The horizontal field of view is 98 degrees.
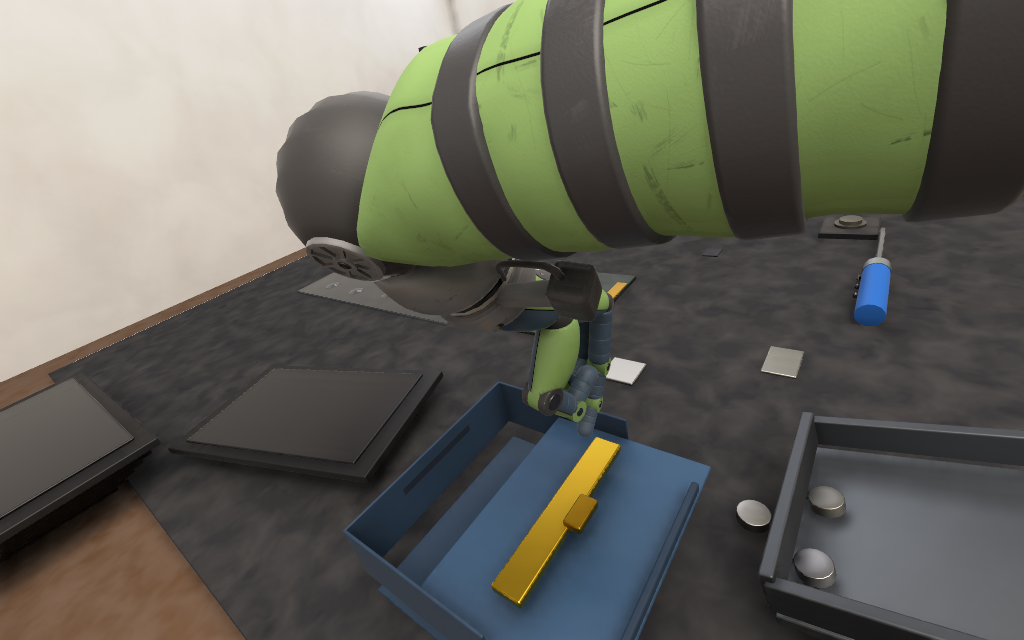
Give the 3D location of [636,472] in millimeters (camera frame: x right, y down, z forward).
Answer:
(111, 136, 401)

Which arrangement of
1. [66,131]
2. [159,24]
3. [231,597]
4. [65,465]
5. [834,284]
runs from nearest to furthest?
[231,597] < [65,465] < [834,284] < [66,131] < [159,24]

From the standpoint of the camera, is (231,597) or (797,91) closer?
(797,91)

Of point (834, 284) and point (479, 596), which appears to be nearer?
point (479, 596)

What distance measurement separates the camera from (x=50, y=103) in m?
1.51

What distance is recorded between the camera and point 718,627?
343 mm

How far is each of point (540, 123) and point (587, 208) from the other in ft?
0.08

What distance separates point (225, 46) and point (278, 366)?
5.969 feet

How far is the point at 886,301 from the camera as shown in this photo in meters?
0.61

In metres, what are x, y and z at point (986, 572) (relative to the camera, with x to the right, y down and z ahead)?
(0.311, 0.166, 0.295)

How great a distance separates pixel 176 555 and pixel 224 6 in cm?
220.4

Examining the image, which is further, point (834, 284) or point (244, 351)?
point (244, 351)

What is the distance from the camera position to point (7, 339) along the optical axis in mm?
1516

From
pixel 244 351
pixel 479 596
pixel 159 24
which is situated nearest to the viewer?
pixel 479 596

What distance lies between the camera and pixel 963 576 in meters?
0.30

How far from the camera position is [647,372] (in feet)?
2.04

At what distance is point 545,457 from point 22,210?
2.04m

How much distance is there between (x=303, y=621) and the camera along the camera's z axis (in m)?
0.41

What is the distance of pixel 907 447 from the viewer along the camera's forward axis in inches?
14.90

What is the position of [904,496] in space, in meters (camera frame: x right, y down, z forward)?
(0.314, 0.141, 0.360)

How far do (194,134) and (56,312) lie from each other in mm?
835

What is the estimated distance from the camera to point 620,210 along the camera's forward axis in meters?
0.11

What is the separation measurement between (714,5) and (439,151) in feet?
0.24
